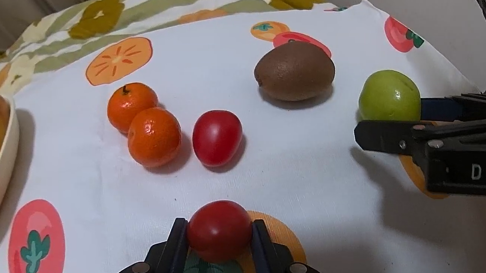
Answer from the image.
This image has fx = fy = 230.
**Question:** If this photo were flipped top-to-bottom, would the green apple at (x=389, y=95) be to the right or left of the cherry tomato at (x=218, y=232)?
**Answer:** right

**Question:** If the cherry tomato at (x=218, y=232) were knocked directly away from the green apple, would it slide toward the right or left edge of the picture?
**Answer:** left

